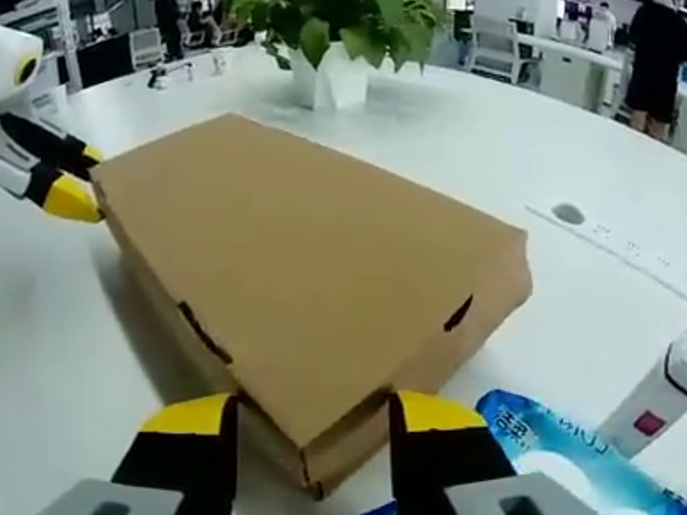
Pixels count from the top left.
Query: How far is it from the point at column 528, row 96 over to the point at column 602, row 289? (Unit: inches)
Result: 27.3 inches
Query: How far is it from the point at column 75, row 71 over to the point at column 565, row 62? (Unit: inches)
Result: 130.2 inches
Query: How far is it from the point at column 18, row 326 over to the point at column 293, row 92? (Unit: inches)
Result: 27.0 inches
